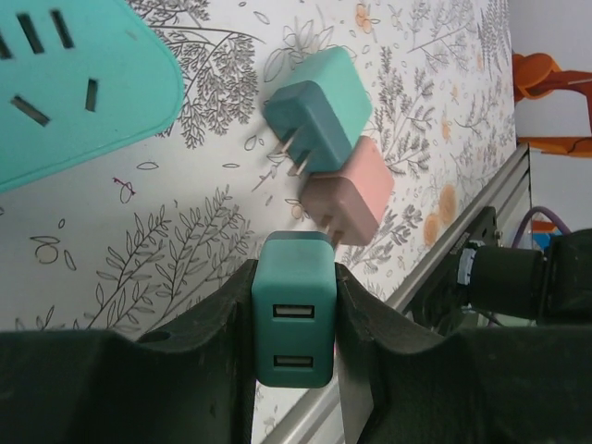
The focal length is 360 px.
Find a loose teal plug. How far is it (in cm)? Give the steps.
Position in the image: (319, 106)
Opposite edges: (295, 70), (352, 153)
Size in pixels = √((352 − 295)² + (153 − 70)²) = 101 px
True size ≈ 4.6 cm
Distance from the camera = focal length × true size ÷ size in pixels = 360 × 4.6 ÷ 101 = 16.4 cm
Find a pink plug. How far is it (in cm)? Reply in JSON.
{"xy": [350, 194], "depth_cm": 17.5}
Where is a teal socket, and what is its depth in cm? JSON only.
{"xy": [65, 83], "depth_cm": 8.2}
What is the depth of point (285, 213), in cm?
18.1
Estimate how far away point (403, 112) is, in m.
0.26
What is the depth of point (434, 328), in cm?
30.1
